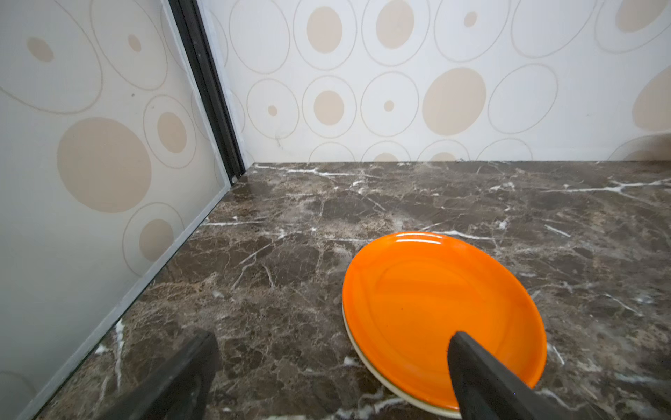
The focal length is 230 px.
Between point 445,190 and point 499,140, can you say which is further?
point 499,140

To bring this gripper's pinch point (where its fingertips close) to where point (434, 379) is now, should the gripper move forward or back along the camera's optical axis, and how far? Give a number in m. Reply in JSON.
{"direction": "forward", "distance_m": 0.062}

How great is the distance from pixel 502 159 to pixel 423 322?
15.49 inches

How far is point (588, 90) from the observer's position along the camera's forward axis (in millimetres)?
386

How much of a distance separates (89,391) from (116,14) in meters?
0.381

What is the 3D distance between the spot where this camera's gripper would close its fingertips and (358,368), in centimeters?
11.4

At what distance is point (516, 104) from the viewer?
1.337ft

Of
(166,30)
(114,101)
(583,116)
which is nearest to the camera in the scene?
(114,101)

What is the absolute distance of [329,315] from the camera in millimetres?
221

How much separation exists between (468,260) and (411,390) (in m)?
0.132

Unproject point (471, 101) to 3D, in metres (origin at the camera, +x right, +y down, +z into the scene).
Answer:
(0.245, -0.178, 0.413)

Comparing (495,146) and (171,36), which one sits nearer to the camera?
(171,36)

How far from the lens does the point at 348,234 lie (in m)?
0.306

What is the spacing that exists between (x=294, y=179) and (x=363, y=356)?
320 mm

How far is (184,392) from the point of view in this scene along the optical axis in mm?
75

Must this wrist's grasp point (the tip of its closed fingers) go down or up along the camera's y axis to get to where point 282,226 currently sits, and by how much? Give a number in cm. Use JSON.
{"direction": "up", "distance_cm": 2.9}

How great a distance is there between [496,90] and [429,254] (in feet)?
1.093

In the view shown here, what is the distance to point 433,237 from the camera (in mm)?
249

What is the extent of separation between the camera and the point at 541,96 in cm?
39.7

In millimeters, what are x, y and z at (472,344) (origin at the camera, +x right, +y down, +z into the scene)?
(49, 44, 82)

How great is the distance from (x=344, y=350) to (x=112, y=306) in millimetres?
292

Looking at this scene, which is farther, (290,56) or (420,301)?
(290,56)

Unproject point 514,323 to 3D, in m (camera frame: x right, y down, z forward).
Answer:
(0.140, 0.081, 0.180)

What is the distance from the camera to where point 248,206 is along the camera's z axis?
0.374m

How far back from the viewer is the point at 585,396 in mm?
162

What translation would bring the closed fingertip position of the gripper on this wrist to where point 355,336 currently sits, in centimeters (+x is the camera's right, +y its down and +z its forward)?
(1.8, 3.6, 7.8)

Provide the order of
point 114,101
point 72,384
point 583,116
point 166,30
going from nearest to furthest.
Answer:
point 72,384 < point 114,101 < point 166,30 < point 583,116
